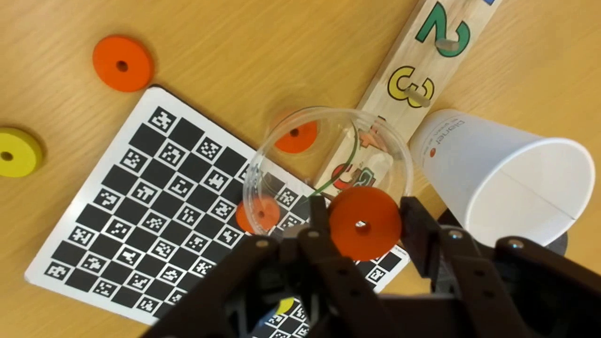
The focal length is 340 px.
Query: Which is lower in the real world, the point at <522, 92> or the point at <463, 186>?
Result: the point at <522, 92>
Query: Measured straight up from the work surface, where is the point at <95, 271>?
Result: 18 mm
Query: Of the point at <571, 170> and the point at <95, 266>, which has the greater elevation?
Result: the point at <571, 170>
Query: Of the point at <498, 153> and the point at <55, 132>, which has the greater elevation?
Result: the point at <498, 153>
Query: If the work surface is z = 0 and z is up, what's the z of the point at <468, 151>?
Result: 79 mm
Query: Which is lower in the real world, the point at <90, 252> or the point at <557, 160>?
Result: the point at <90, 252>
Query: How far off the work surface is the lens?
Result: 264 mm
